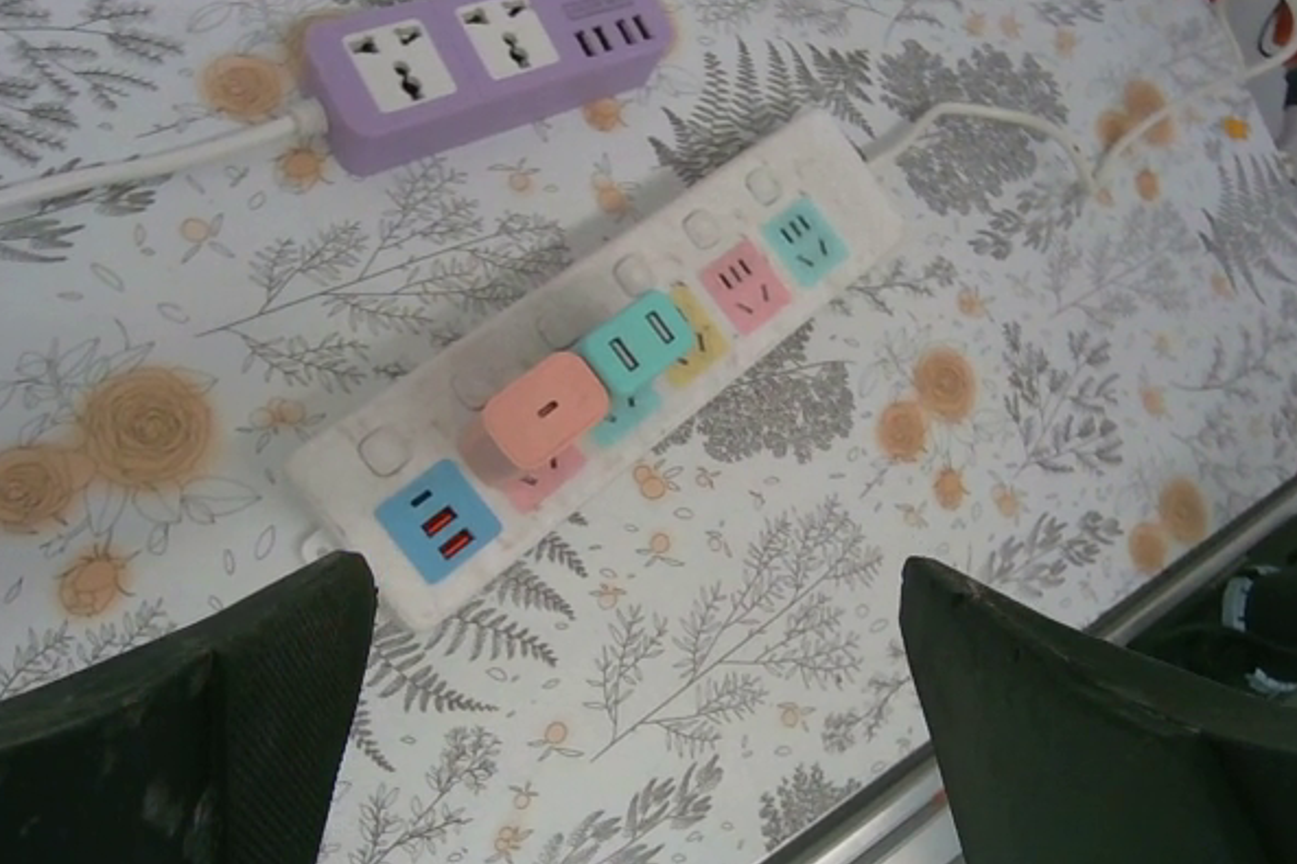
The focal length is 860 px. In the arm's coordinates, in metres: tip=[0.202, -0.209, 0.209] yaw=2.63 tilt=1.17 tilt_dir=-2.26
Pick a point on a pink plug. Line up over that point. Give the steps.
Pink plug: pixel (545, 407)
Where the gripper would land: (436, 637)
Gap right in the image ≈ 0.019 m
Gap up in the image ≈ 0.071 m
Image right, in the arm's axes = (cos(yaw), sin(yaw)) = (cos(2.63), sin(2.63)) = (-0.872, 0.490)
Image up, in the arm's axes = (-sin(yaw), cos(yaw)) = (-0.490, -0.872)
Move = gap right × image right + gap up × image up = 0.019 × (-0.872, 0.490) + 0.071 × (-0.490, -0.872) = (-0.051, -0.053) m
Target = tip + move = (0.202, -0.209) + (-0.051, -0.053) = (0.151, -0.262) m
Distance to move = √((-0.051)² + (-0.053)²) = 0.074 m
Lined up already (within 0.02 m)? 0.074 ≥ 0.02, so no
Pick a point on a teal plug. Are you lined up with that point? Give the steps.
Teal plug: pixel (635, 344)
Where the gripper would land: (436, 637)
Gap right in the image ≈ 0.049 m
Gap up in the image ≈ 0.096 m
Image right, in the arm's axes = (cos(yaw), sin(yaw)) = (cos(2.63), sin(2.63)) = (-0.872, 0.490)
Image up, in the arm's axes = (-sin(yaw), cos(yaw)) = (-0.490, -0.872)
Move = gap right × image right + gap up × image up = 0.049 × (-0.872, 0.490) + 0.096 × (-0.490, -0.872) = (-0.090, -0.060) m
Target = tip + move = (0.202, -0.209) + (-0.090, -0.060) = (0.112, -0.269) m
Distance to move = √((-0.090)² + (-0.060)²) = 0.108 m
Lined up (within 0.02 m)? 0.108 ≥ 0.02, so no
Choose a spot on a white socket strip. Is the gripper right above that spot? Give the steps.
White socket strip: pixel (821, 156)
Where the gripper would land: (436, 637)
Gap right in the image ≈ 0.158 m
Gap up in the image ≈ 0.225 m
Image right, in the arm's axes = (cos(yaw), sin(yaw)) = (cos(2.63), sin(2.63)) = (-0.872, 0.490)
Image up, in the arm's axes = (-sin(yaw), cos(yaw)) = (-0.490, -0.872)
Move = gap right × image right + gap up × image up = 0.158 × (-0.872, 0.490) + 0.225 × (-0.490, -0.872) = (-0.248, -0.119) m
Target = tip + move = (0.202, -0.209) + (-0.248, -0.119) = (-0.046, -0.328) m
Distance to move = √((-0.248)² + (-0.119)²) = 0.275 m
Lined up (within 0.02 m)? 0.275 ≥ 0.02, so no
